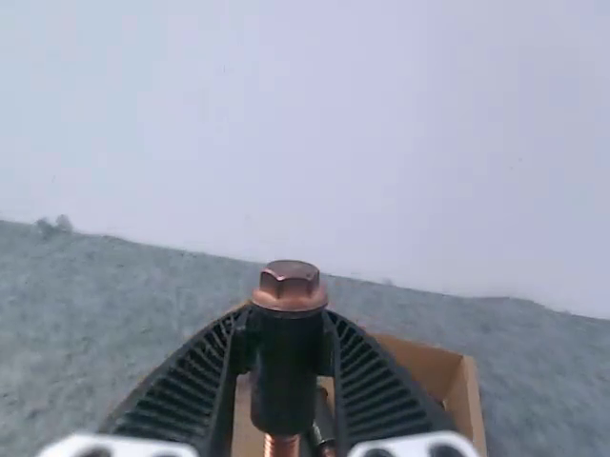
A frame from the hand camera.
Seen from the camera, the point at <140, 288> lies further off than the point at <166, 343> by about 0.069 m.
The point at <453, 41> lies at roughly 0.323 m from the camera.
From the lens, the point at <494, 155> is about 0.361 m away.
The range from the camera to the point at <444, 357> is 0.281 m.
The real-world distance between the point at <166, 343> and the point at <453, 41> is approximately 0.313 m.
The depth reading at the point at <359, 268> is 0.437 m.
